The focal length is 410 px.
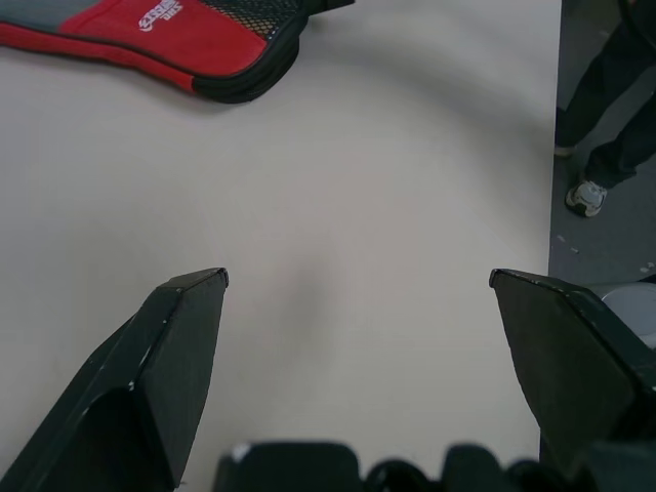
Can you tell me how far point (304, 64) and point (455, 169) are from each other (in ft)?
0.421

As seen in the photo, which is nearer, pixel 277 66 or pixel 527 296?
pixel 527 296

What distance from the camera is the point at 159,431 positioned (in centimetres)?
6.2

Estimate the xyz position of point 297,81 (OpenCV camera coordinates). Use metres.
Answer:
(-0.020, -0.112, 0.271)

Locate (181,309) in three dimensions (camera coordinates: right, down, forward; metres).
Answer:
(-0.026, 0.011, 0.072)

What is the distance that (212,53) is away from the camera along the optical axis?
0.235 m

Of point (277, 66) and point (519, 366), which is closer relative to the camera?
point (519, 366)

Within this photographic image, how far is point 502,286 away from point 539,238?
16.2 centimetres

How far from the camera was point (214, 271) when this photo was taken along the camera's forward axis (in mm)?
96

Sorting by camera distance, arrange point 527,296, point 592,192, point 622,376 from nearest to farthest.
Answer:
point 622,376 → point 527,296 → point 592,192

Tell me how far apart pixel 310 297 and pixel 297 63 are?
0.588 ft

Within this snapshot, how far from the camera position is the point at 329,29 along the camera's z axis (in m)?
0.309

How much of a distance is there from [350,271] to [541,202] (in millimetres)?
141

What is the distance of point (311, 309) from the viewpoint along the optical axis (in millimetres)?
185

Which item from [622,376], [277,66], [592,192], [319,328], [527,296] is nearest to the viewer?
[622,376]

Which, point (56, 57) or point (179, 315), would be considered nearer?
point (179, 315)

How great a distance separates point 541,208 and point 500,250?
0.050 m

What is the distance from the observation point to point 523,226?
0.241 m

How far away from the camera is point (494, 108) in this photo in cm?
29.6

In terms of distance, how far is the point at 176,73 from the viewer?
0.742 ft

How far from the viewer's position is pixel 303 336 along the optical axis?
177 mm

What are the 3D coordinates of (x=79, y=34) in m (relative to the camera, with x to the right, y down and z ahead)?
(-0.143, -0.123, 0.228)

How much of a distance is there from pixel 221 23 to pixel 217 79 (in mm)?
50
